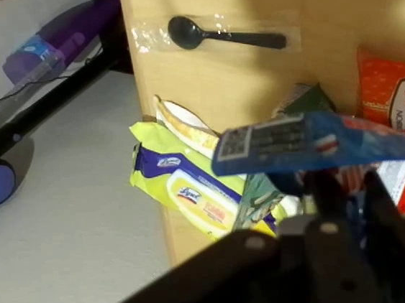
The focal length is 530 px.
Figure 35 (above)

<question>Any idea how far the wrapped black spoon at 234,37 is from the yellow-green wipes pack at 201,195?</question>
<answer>approximately 20.2cm</answer>
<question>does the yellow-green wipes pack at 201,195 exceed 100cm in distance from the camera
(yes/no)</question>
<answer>no</answer>
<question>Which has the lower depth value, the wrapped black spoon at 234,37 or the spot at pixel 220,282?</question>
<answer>the spot at pixel 220,282</answer>
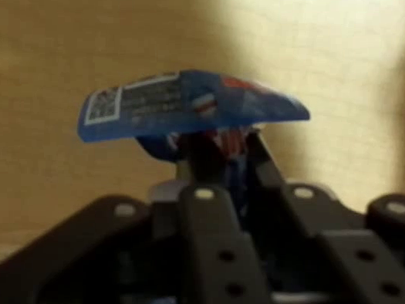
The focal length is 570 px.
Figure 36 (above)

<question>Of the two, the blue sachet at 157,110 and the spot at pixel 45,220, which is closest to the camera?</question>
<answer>the blue sachet at 157,110</answer>
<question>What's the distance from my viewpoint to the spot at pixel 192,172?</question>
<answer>approximately 14.4cm</answer>
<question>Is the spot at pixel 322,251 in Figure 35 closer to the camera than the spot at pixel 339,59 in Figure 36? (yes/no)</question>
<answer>yes</answer>
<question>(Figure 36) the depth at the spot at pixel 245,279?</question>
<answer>approximately 9.6cm</answer>
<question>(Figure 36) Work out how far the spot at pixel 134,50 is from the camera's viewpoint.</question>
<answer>approximately 28.2cm</answer>
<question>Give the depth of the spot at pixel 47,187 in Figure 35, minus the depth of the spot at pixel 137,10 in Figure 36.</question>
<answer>85.5cm</answer>
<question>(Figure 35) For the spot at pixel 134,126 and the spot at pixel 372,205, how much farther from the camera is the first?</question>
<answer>approximately 47.8cm</answer>
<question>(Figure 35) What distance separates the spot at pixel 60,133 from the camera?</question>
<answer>approximately 129.8cm</answer>
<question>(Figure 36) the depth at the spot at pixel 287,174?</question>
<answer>approximately 29.9cm</answer>
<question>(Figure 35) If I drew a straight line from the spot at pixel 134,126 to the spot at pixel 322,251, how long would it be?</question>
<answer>approximately 52.4cm</answer>
